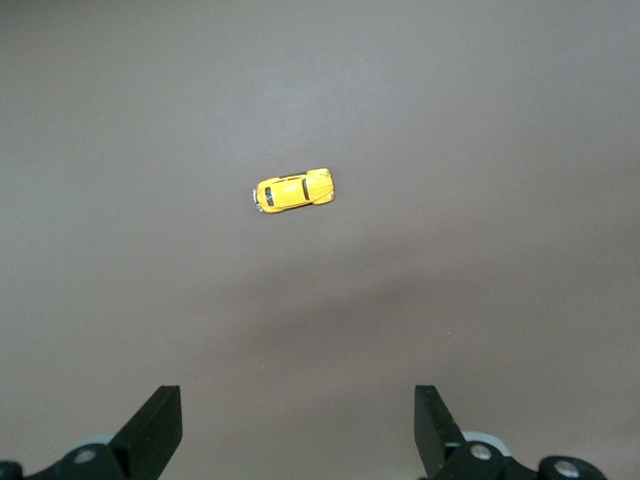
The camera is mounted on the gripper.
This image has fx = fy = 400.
<question>Please estimate how far the point at <313, 293> lies from the point at <290, 96>.
A. 15 centimetres
B. 28 centimetres
C. 97 centimetres
D. 52 centimetres</question>
<answer>B</answer>
<question>What's the depth to the point at <450, 425>?
A. 4 centimetres
B. 12 centimetres
C. 7 centimetres
D. 20 centimetres</question>
<answer>B</answer>
<question>What's the depth to the point at <313, 293>?
A. 59 centimetres
B. 93 centimetres</question>
<answer>A</answer>
<question>Is the point at <51, 219> at less than 90 centimetres from the camera?
A. No
B. Yes</question>
<answer>B</answer>
